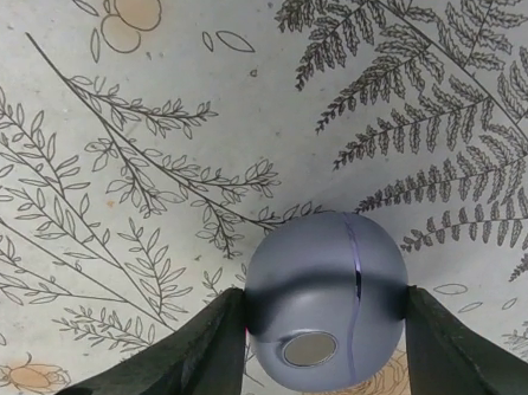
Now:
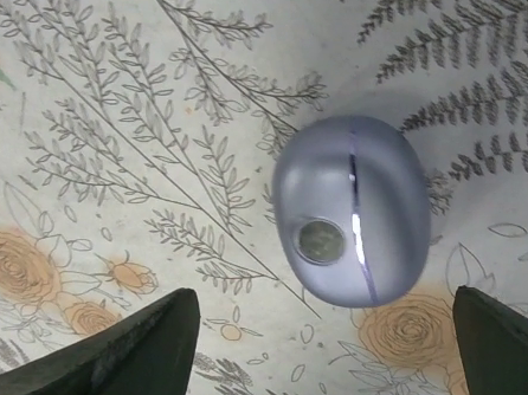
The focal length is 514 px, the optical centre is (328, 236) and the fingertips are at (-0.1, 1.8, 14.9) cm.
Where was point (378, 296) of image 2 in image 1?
[355, 380]
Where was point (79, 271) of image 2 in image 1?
out of view
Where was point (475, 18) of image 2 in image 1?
[437, 108]
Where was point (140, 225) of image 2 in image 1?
[46, 325]
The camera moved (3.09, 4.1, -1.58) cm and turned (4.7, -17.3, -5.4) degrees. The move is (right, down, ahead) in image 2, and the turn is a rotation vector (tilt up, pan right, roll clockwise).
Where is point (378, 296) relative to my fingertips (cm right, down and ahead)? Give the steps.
Same point in image 1: (355, 380)
Lens distortion: small
Without the rotation = (355, 380) rotated by (-4.7, 17.3, 5.4) degrees = (504, 447)
Disparity in y = 447 − 296 = 151 px
Pixels from centre = 447 − 236 = 211 px
Depth = (focal length × move down − pixels from centre × move ahead) ÷ disparity = (514 × 4.1 − 211 × (-1.58)) ÷ 151 = (2107.4 − (-333.38)) ÷ 151 = 2440.78 ÷ 151 = 16.2 cm
Right of the camera = (x − centre x) × depth ÷ focal length = (378 − 328) × 16.2 ÷ 514 = 1.6 cm
Down from the camera = (y − centre y) × depth ÷ focal length = (296 − 236) × 16.2 ÷ 514 = 1.9 cm
Offset = (right, down, depth) − fingertips = (1.6, 1.9, 16.2) − (-0.1, 1.8, 14.9) = (1.7, 0.1, 1.3) cm
Between the fingers? maybe
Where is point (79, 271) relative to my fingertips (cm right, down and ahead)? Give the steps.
Same point in image 1: out of view, so can't triangulate
Depth ≈ 21.5 cm
Right of the camera = (x − centre x) × depth ÷ focal length = (79 − 328) × 21.5 ÷ 514 = -10.4 cm
Down from the camera = (y − centre y) × depth ÷ focal length = (271 − 236) × 21.5 ÷ 514 = 1.5 cm
Offset = (right, down, depth) − fingertips = (-10.4, 1.5, 21.5) − (-0.1, 1.8, 14.9) = (-10.3, -0.3, 6.6) cm
Between the fingers? no
